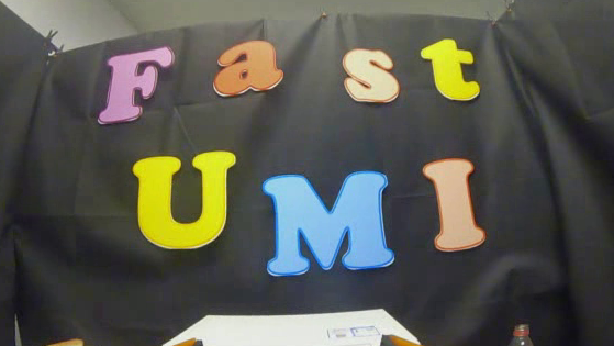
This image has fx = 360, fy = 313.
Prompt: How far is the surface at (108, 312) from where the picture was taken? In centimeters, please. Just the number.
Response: 80.0

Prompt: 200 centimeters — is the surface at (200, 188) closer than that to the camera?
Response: Yep.

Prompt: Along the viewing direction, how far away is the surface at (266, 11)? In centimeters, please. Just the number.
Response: 258.2

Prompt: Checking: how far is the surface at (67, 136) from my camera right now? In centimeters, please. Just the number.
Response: 98.4

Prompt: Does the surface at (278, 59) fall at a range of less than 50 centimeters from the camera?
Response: Nope.

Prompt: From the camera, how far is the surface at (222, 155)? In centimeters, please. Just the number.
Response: 98.8

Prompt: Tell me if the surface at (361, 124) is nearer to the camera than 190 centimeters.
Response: Yep.

